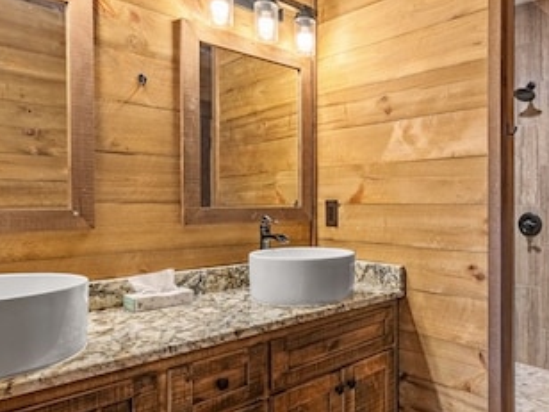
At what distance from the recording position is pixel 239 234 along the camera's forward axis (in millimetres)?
2071

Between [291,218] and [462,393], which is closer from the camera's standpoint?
[462,393]

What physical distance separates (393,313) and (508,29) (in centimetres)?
112

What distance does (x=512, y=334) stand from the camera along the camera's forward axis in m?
1.62

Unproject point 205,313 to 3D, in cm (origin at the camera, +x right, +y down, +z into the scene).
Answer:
(-20, 34, 162)

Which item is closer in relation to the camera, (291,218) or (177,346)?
(177,346)

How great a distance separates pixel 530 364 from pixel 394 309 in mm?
1614

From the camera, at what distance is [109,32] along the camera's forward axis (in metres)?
1.78

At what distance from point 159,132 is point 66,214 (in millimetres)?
419

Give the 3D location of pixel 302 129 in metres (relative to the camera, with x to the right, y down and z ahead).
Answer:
(0.14, -0.34, 2.23)

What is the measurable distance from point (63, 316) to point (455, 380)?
1287mm

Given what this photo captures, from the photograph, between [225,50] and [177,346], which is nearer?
[177,346]

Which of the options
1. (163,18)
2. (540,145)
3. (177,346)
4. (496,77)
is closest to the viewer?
(177,346)

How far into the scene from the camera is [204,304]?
5.76 ft

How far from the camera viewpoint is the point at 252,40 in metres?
2.08

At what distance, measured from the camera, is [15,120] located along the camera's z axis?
1.64 metres

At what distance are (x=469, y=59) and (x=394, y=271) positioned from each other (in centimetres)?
85

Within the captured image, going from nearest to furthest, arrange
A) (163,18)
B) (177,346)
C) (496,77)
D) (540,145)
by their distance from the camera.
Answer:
(177,346) < (496,77) < (163,18) < (540,145)

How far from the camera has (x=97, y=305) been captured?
1.72 meters

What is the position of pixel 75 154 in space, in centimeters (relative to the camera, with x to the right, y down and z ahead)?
(-59, -16, 170)

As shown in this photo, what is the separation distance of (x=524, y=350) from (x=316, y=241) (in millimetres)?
1704

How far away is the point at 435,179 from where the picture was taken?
5.79ft

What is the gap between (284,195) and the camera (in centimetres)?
219
